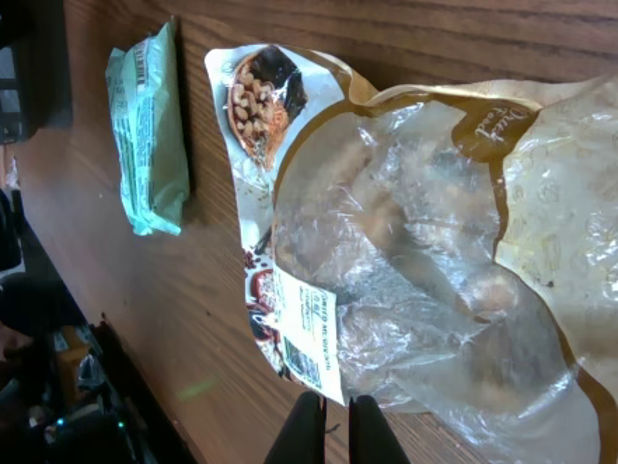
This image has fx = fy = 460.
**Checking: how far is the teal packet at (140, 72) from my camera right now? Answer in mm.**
The distance from the camera to the teal packet at (140, 72) is 264 millimeters.

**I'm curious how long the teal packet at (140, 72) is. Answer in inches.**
The longest measurement of the teal packet at (140, 72) is around 4.3 inches.

